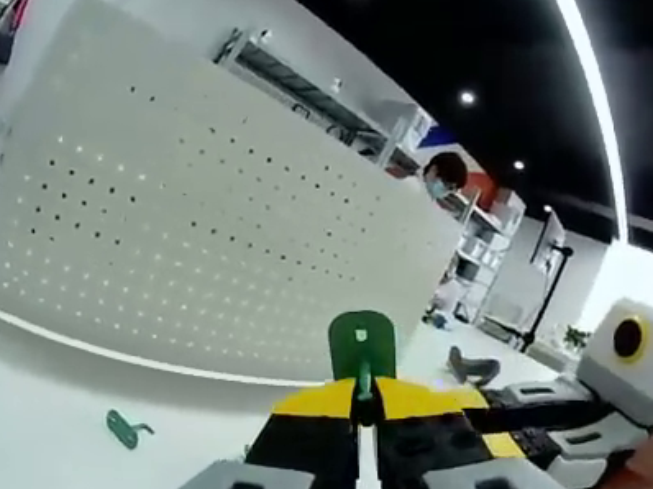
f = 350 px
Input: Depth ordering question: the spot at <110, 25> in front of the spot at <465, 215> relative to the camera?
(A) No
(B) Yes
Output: B
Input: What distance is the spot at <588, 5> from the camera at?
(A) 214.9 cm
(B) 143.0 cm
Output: B
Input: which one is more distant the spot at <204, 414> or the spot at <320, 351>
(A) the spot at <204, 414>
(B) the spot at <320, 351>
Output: B
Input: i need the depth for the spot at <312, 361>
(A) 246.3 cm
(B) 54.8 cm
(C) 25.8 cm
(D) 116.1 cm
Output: B
